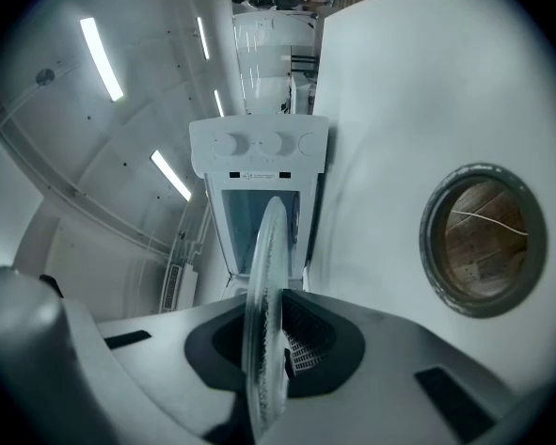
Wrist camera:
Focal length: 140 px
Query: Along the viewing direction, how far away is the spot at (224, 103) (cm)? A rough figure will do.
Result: I'd say 380 cm.
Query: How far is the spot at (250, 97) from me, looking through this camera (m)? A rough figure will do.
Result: The spot at (250, 97) sits about 3.34 m away.
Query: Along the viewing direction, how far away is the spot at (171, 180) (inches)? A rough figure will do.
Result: Estimated at 91 in.
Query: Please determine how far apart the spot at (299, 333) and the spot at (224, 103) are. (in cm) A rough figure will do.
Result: Roughly 578 cm.
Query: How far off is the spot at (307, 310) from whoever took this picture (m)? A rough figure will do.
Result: Maybe 0.08 m.
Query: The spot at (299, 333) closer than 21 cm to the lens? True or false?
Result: true
